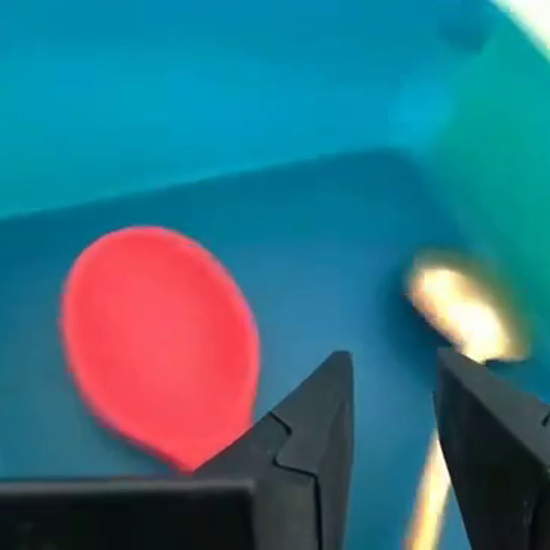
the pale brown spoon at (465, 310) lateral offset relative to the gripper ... 2.9 cm to the right
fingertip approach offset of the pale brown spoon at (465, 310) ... 4.9 cm
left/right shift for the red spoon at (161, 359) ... 6.0 cm to the left
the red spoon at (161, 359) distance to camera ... 13.5 cm
